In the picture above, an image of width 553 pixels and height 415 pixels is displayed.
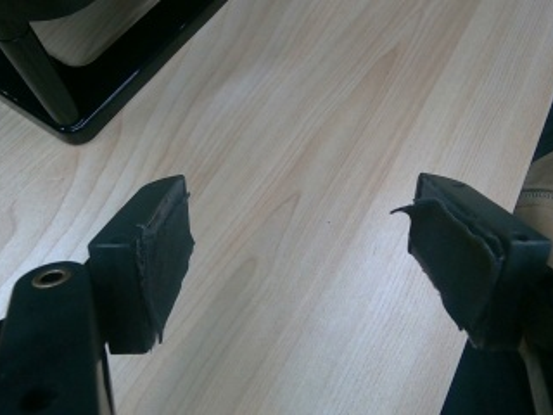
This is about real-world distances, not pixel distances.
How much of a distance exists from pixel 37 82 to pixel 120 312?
0.160 m

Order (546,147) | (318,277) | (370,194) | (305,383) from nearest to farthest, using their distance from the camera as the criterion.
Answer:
(305,383) < (318,277) < (370,194) < (546,147)

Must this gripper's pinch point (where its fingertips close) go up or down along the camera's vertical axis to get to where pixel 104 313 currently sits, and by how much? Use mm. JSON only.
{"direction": "down", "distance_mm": 19}

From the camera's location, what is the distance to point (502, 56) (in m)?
0.292

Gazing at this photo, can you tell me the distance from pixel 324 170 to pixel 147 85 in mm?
129

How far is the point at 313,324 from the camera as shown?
20.6cm

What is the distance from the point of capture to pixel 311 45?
275mm

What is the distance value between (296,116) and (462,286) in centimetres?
18.9

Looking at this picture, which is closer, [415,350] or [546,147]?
[415,350]

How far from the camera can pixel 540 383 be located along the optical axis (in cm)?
6.5

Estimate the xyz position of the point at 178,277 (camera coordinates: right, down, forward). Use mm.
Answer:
(-25, 18, 94)

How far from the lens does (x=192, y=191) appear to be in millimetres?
225

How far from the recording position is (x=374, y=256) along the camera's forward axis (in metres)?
0.223

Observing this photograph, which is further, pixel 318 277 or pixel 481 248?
pixel 318 277

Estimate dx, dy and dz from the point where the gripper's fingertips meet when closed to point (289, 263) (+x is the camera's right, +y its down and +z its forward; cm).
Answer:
(-0.2, 3.0, 10.4)

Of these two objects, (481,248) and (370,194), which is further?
(370,194)

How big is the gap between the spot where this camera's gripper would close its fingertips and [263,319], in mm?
111

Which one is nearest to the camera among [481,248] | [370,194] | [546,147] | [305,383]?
[481,248]

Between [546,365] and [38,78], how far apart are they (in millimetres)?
220

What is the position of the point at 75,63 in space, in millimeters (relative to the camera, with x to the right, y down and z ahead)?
(-134, -96, 247)

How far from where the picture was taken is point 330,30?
0.282 m

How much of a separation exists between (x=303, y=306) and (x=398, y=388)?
0.215ft

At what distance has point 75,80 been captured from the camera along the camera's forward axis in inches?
9.01

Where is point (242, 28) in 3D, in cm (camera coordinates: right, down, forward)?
(-2.5, -13.1, 27.4)

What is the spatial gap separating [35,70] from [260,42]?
15.0 cm

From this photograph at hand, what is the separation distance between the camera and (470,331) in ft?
0.260

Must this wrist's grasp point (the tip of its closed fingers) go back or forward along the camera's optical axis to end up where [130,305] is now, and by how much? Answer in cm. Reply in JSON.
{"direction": "back", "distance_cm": 3.7}
